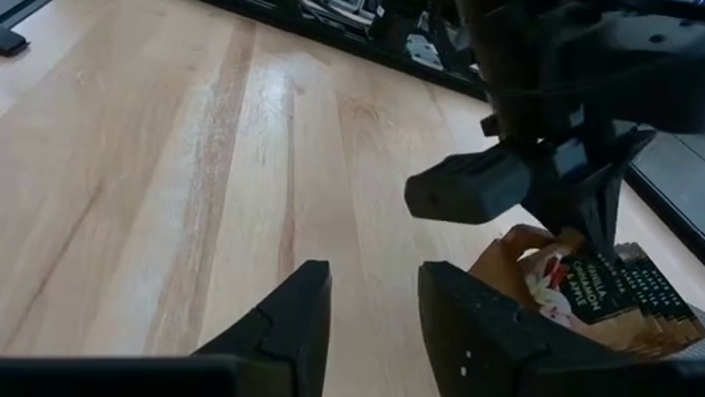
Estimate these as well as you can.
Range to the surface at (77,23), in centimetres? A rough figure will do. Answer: 36 centimetres
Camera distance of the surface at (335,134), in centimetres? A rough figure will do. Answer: 39 centimetres
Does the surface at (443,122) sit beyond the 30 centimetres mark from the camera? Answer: yes
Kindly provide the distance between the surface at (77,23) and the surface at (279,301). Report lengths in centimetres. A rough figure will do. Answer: 40 centimetres
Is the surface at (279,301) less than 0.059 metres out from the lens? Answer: no
